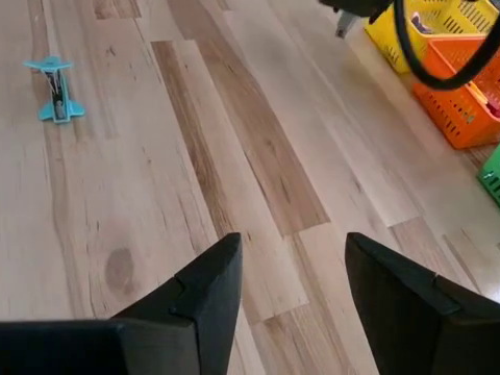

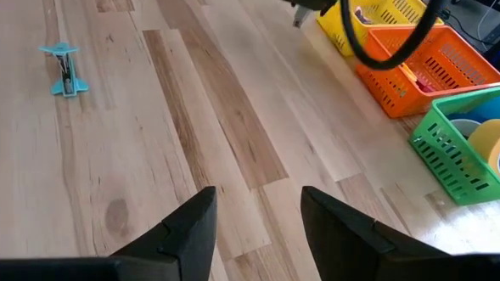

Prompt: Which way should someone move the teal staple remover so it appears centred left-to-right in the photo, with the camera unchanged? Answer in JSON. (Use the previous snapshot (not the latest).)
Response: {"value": "right"}

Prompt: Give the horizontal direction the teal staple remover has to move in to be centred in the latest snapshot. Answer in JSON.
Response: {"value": "right"}

